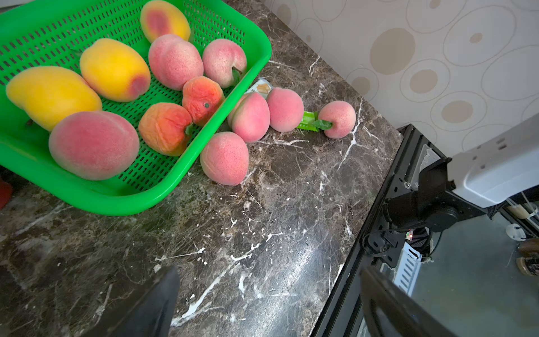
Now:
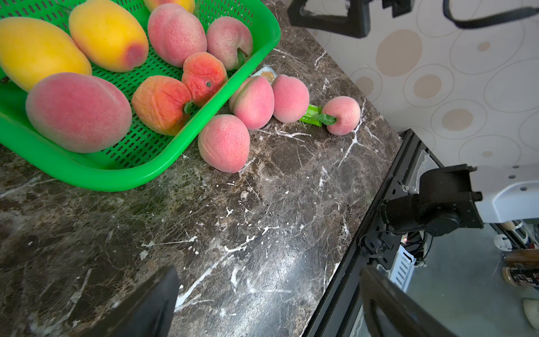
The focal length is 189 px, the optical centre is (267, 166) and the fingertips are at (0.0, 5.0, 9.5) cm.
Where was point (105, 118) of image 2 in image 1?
[116, 149]
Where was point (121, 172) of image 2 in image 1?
[133, 197]
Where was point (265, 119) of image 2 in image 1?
[262, 131]
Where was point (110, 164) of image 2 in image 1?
[122, 187]
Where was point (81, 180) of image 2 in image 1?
[97, 207]
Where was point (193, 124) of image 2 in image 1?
[195, 145]
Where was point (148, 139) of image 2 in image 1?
[155, 160]
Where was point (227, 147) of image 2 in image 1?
[227, 163]
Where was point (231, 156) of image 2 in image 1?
[231, 171]
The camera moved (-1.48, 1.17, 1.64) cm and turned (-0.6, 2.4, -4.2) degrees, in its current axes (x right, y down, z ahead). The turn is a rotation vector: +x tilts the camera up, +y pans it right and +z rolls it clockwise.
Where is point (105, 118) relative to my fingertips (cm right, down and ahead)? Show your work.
Same point in image 1: (116, 149)
Lens distortion: small, but non-square pixels can throw off triangulation
Depth ≈ 20.0 cm
Right of the camera ≈ -17.2 cm
Down from the camera ≈ -4.8 cm
From the fingertips = (right, down, depth) - fingertips = (-17.2, -4.8, 20.0) - (0.0, 5.0, 9.5) = (-17.2, -9.8, 10.5) cm
Between the fingers? no
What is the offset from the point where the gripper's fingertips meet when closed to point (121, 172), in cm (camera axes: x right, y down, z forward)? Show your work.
Same point in image 1: (133, 197)
Lens distortion: small, but non-square pixels can throw off triangulation
Depth ≈ 16.4 cm
Right of the camera = (x - centre x) × depth / focal length = (121 - 267) × 16.4 / 189 = -12.7 cm
Down from the camera = (y - centre y) × depth / focal length = (172 - 166) × 16.4 / 189 = 0.5 cm
From the fingertips = (right, down, depth) - fingertips = (-12.7, 0.5, 16.4) - (0.0, 5.0, 9.5) = (-12.7, -4.5, 6.9) cm
Between the fingers? no
